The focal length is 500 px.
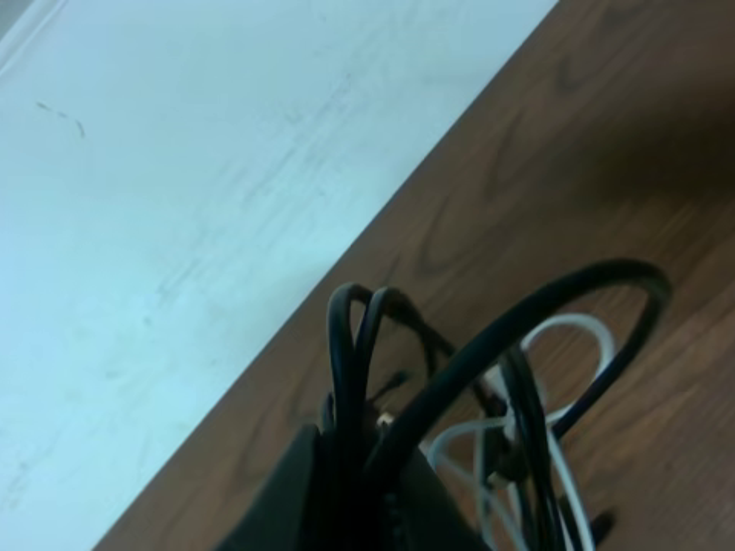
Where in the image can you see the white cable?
(607,349)

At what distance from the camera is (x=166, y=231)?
44.7 cm

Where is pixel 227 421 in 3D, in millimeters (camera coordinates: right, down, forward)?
(-160, 167, 562)

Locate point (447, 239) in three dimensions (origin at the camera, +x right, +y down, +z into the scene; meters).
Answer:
(0.082, -0.037, 0.514)

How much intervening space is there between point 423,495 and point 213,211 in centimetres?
43.5

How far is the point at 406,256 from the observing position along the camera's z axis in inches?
20.98

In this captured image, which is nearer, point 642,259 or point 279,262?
point 642,259

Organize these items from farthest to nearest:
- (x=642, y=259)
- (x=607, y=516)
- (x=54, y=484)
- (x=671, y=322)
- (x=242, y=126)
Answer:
1. (x=54, y=484)
2. (x=242, y=126)
3. (x=642, y=259)
4. (x=671, y=322)
5. (x=607, y=516)

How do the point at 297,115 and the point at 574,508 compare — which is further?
the point at 297,115

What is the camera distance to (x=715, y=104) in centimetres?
42.9

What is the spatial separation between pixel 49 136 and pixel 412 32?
0.34 m

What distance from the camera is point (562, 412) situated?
38.3cm

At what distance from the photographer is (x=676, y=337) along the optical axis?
0.37 meters

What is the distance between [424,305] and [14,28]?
0.39m

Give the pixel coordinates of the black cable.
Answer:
[597, 274]

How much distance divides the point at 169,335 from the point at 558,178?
41.5cm

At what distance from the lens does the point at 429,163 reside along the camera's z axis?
576mm

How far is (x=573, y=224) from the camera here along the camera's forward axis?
1.475 feet

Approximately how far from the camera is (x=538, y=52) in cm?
56.3
